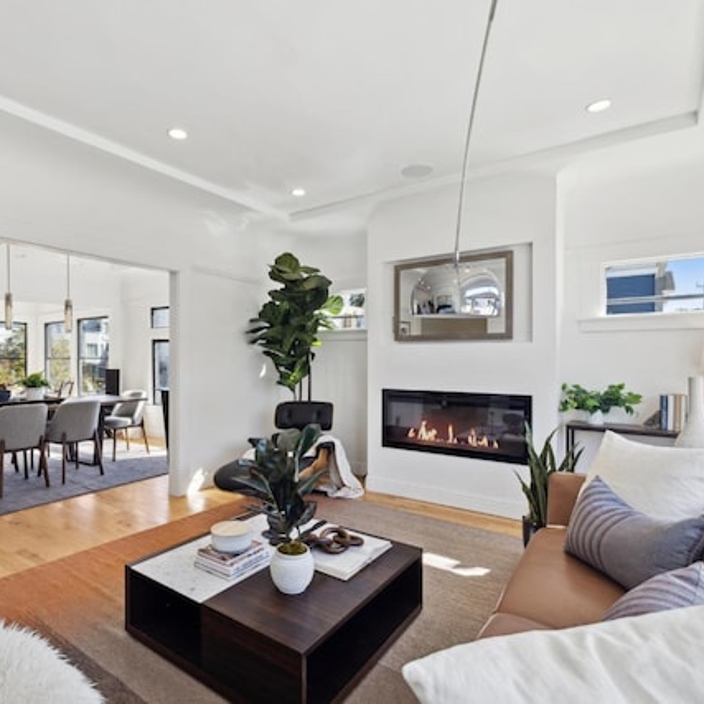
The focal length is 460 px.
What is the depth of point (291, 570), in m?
1.81
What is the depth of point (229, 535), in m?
2.05
